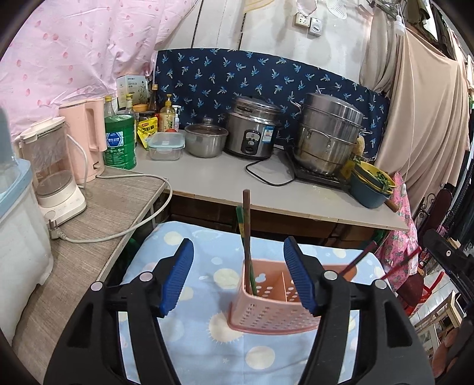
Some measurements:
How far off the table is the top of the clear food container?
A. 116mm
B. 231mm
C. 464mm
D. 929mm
A
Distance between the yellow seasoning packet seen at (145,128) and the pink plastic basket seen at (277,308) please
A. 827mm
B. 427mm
A
